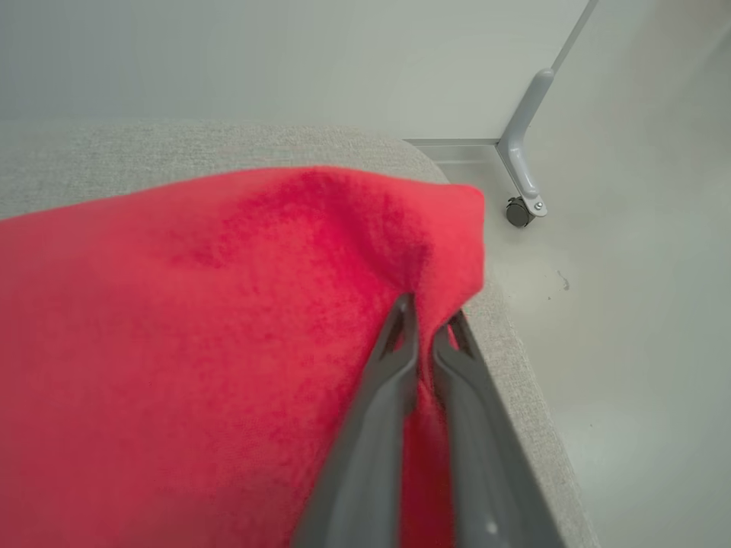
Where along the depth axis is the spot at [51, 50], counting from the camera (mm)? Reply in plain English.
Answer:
The camera is separated from the spot at [51, 50] by 486 millimeters.
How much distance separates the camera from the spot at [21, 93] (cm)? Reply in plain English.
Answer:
The z-distance from the camera to the spot at [21, 93] is 52.2 centimeters.
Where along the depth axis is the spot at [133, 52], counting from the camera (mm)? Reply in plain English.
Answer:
The camera is separated from the spot at [133, 52] by 509 millimeters.
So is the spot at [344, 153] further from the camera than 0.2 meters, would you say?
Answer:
yes
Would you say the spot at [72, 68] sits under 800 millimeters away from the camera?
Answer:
yes
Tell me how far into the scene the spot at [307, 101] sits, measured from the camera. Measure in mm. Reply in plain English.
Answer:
The spot at [307, 101] lies at roughly 626 millimeters from the camera.
